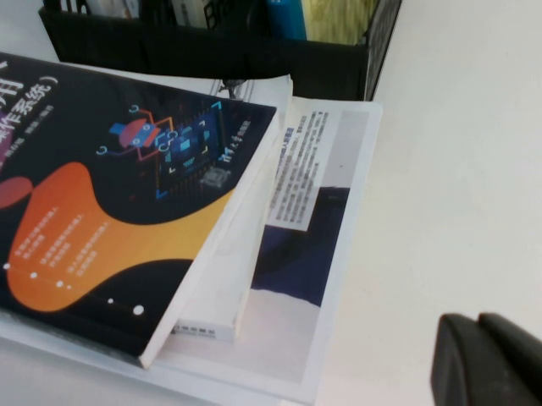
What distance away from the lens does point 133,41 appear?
0.375 meters

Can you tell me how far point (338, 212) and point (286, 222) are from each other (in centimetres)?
3.1

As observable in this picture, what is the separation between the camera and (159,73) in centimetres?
39.1

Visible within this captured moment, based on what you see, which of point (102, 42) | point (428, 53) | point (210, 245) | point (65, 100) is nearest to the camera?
point (210, 245)

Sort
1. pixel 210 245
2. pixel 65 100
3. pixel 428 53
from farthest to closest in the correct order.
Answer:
pixel 428 53 → pixel 65 100 → pixel 210 245

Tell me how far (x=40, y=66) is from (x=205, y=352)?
23.7 cm

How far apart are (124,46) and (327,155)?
175 millimetres

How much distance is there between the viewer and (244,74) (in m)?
0.366

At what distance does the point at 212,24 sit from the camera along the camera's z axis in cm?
41.2

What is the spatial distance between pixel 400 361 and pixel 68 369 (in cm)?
19.1

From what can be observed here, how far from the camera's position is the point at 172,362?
0.255 m

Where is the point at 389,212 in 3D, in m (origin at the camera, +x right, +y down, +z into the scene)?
(0.083, -0.001, 0.356)

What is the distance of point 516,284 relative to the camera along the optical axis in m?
0.315

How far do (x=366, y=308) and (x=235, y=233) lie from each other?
0.096 m

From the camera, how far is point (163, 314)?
0.235 m

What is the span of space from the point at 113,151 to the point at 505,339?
25.2 cm

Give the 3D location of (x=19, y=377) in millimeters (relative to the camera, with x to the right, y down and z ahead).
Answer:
(-146, 96, 302)

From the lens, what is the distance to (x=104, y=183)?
0.945 feet

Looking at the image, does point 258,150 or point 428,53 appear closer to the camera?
point 258,150

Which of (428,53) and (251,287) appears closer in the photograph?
(251,287)

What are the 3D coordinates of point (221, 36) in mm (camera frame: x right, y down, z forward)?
(-32, -120, 348)

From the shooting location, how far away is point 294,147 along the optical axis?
34.1 cm

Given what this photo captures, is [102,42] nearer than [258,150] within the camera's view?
No
